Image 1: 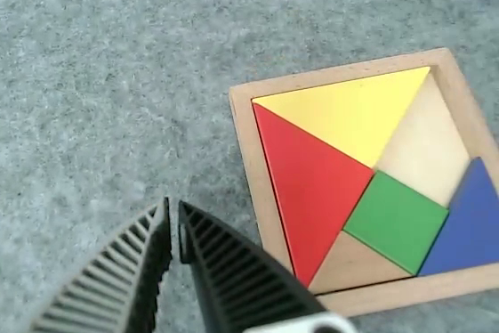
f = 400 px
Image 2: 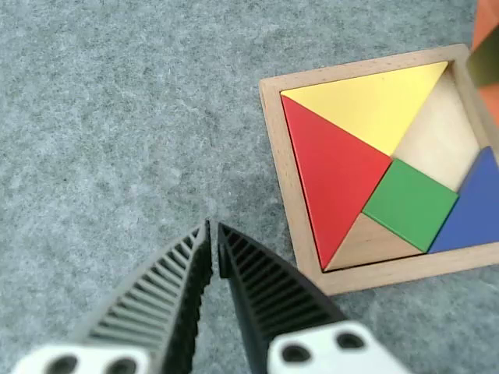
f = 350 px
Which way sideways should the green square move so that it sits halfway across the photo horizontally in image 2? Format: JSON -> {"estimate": "left"}
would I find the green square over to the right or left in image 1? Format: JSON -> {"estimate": "right"}
